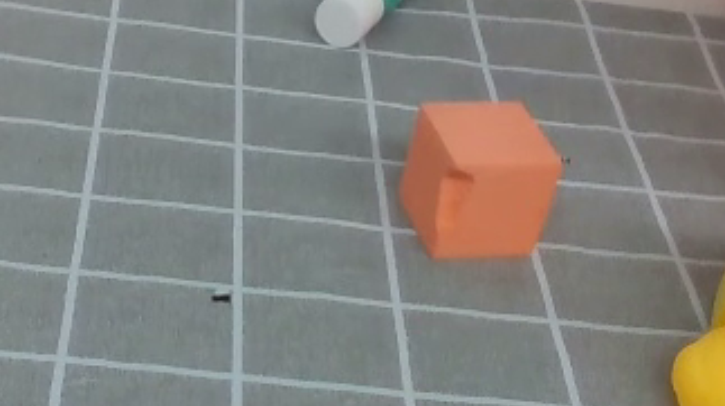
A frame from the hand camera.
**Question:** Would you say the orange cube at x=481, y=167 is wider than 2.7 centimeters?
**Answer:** Yes.

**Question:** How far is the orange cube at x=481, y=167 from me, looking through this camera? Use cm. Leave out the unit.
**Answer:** 42.2

